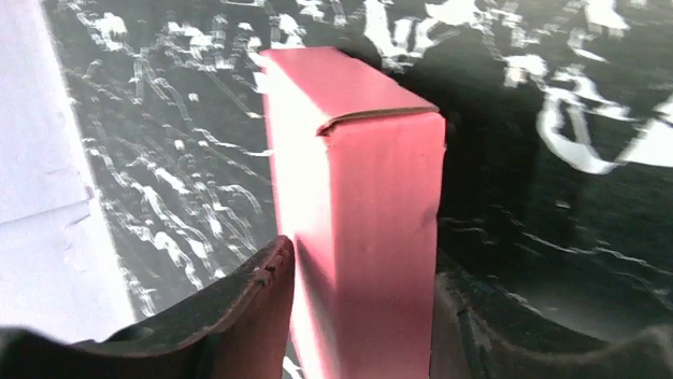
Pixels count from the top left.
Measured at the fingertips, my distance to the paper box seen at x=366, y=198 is 52 millimetres.
